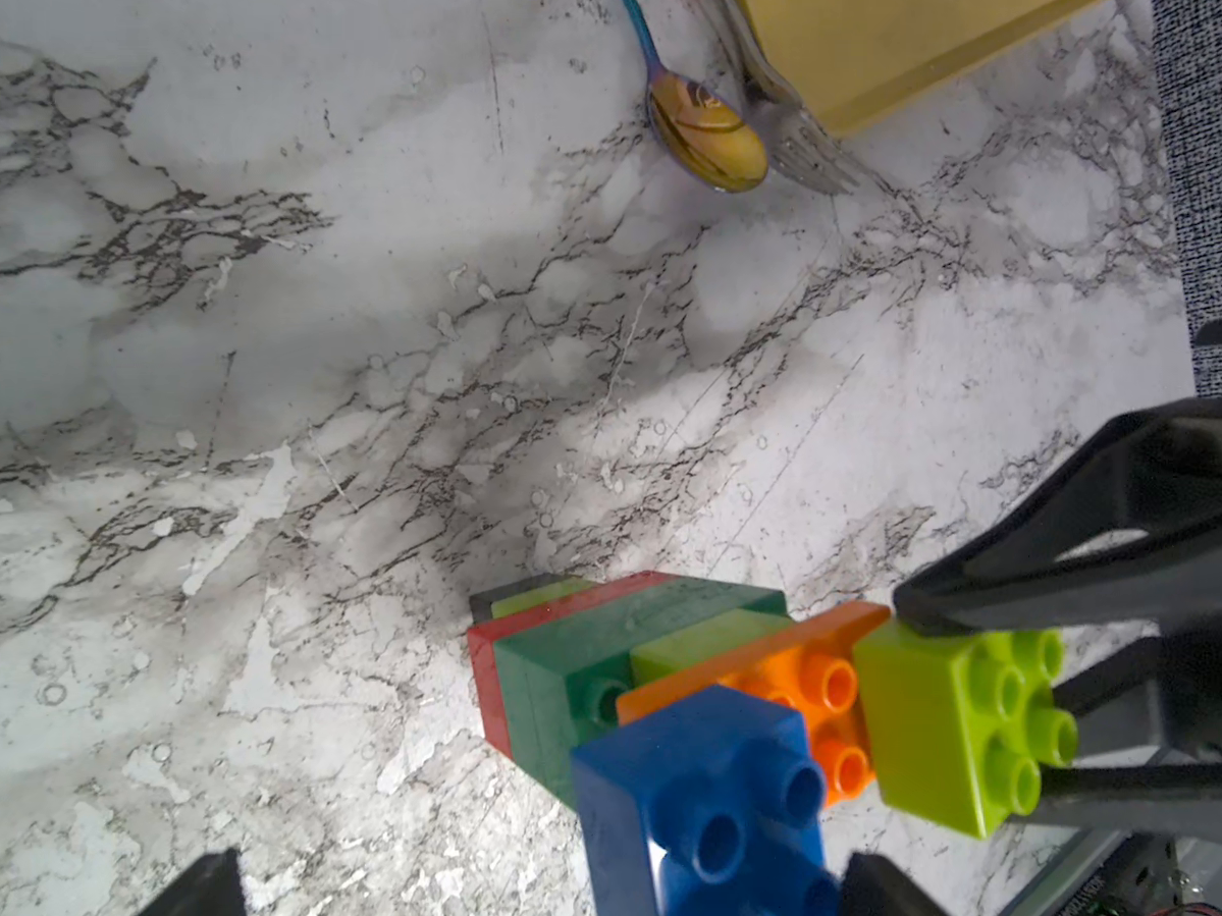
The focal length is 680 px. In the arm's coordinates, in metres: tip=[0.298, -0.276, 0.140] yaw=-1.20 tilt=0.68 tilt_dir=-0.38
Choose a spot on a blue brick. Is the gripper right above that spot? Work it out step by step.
Blue brick: at (723, 761)
Going straight down, the gripper lands at: (331, 684)
Gap right in the picture ≈ 0.019 m
Gap up in the picture ≈ 0.018 m (measured parallel to the ground, though from here the point appears below the landing spot)
Picture right, in the arm's axes = (cos(yaw), sin(yaw)) = (cos(-1.20), sin(-1.20)) = (0.362, -0.932)
Picture up, in the arm's axes = (-sin(yaw), cos(yaw)) = (0.932, 0.362)
Move = gap right × picture right + gap up × picture up = 0.019 × (0.362, -0.932) + 0.018 × (0.932, 0.362) = (0.024, -0.011) m
Goal = tip + move = (0.298, -0.276) + (0.024, -0.011) = (0.322, -0.287) m
Length of the move = √(0.024² + (-0.011)²) = 0.026 m
Lined up (within 0.02 m)? 0.026 ≥ 0.02, so no
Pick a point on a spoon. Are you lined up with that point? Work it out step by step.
Spoon: at (702, 128)
Going straight down, the gripper lands at: (331, 684)
Gap right in the picture ≈ 0.129 m
Gap up in the picture ≈ 0.177 m
Picture right, in the arm's axes = (cos(yaw), sin(yaw)) = (cos(-1.20), sin(-1.20)) = (0.362, -0.932)
Picture up, in the arm's axes = (-sin(yaw), cos(yaw)) = (0.932, 0.362)
Move = gap right × picture right + gap up × picture up = 0.129 × (0.362, -0.932) + 0.177 × (0.932, 0.362) = (0.212, -0.056) m
Goal = tip + move = (0.298, -0.276) + (0.212, -0.056) = (0.510, -0.332) m
Length of the move = √(0.212² + (-0.056)²) = 0.219 m
Lined up (within 0.02 m)? 0.219 ≥ 0.02, so no
